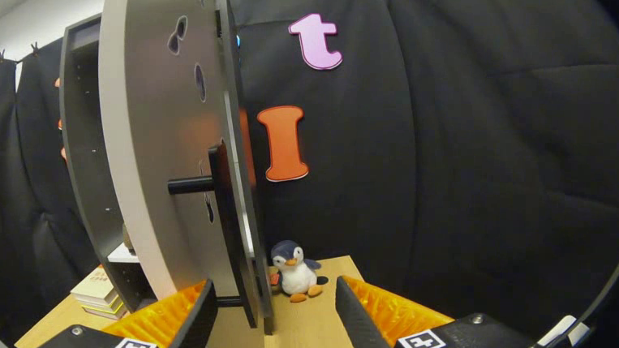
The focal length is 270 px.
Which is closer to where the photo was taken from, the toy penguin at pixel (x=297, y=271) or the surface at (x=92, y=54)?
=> surface at (x=92, y=54)
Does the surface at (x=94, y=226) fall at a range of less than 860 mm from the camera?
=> Yes.
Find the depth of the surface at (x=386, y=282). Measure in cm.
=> 109
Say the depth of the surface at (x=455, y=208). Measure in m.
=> 0.88
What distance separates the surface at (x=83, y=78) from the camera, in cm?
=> 40
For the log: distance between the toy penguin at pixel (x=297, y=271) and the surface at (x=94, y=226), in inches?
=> 21
